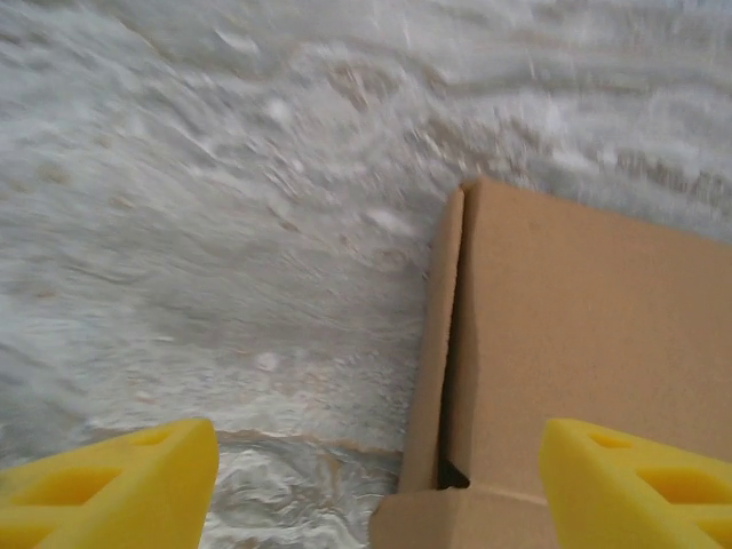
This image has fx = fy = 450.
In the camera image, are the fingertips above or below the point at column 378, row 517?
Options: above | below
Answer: above
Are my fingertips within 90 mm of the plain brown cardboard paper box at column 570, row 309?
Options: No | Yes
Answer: No
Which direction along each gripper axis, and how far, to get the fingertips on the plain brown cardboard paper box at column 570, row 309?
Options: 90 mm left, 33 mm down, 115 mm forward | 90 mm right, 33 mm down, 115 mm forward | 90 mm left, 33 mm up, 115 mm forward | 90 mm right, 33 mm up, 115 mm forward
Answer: 90 mm right, 33 mm down, 115 mm forward
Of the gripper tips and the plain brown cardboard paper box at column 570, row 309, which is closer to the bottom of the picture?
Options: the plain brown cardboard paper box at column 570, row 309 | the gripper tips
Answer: the gripper tips
